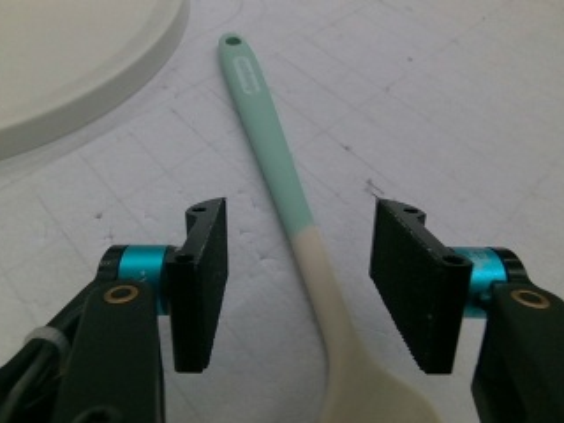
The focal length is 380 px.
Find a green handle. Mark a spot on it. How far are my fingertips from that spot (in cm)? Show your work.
Where the fingertips would meet: pixel (297, 237), depth: about 11.4 cm
Green handle: pixel (242, 73), depth: about 16.2 cm
Ahead = object depth - fingertip depth = 16.2 - 11.4 = 4.8 cm
Right of the fingertips: about -1.9 cm
Down from the fingertips: about -6.6 cm
Total distance = sqrt(ahead^2 + right^2 + down^2) = sqrt(4.8^2 + (-1.9)^2 + (-6.6)^2) = 8.4 cm
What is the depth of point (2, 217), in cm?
12.5
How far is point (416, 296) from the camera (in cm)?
7.8
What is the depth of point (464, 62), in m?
0.185
